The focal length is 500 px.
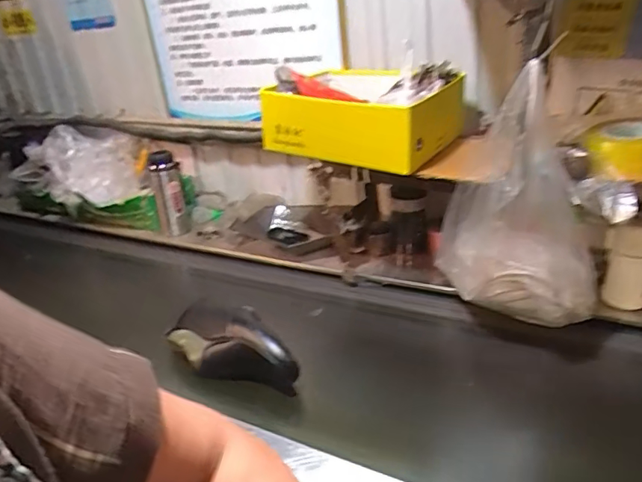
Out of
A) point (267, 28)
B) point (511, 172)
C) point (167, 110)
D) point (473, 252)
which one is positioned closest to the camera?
point (511, 172)

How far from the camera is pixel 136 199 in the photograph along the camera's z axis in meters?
1.406

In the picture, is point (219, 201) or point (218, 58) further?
point (219, 201)

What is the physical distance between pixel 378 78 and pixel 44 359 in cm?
103.7

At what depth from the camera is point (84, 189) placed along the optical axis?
1.426 meters

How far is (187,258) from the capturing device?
52.09 inches

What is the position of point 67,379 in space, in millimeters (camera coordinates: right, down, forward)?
(-124, 68, 249)

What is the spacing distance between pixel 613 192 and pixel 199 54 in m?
1.045

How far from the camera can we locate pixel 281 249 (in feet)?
4.004

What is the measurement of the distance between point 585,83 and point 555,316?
1.749 ft

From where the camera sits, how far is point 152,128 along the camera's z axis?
1.502 meters

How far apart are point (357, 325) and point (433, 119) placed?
0.445 m

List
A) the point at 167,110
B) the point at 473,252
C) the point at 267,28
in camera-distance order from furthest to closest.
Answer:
the point at 167,110
the point at 267,28
the point at 473,252

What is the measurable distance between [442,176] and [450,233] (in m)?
0.180

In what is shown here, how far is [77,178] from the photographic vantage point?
1.439 metres

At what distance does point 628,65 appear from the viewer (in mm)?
947

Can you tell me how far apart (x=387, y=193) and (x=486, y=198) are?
13.23 inches

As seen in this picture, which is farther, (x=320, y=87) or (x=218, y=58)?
(x=218, y=58)

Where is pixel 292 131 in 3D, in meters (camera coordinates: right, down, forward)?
(-0.055, -0.212, 0.970)

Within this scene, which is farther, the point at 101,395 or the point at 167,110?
the point at 167,110

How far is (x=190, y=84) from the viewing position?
4.537 feet

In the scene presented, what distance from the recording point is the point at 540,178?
833 mm

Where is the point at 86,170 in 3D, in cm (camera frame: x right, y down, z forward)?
(-66.1, -19.8, 143.2)
